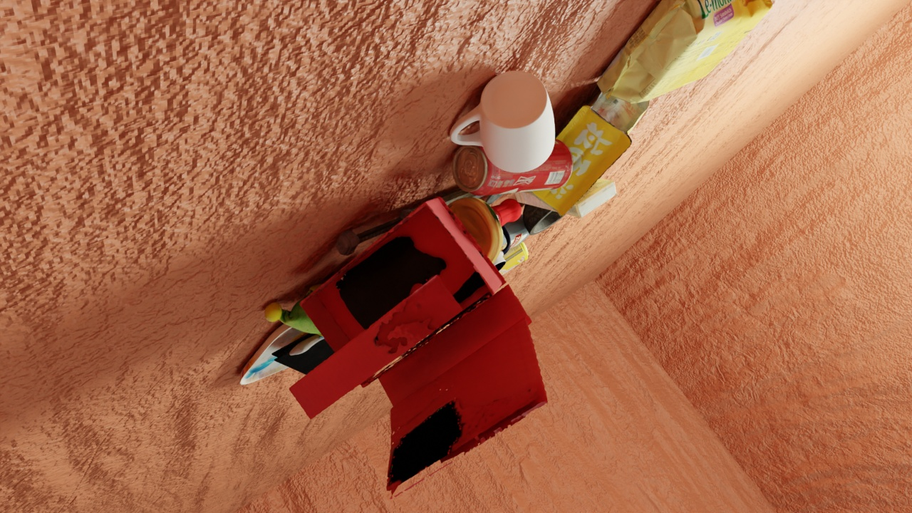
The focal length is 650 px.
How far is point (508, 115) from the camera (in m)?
0.66
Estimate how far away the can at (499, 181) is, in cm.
81.3
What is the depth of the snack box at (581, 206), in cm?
103.4
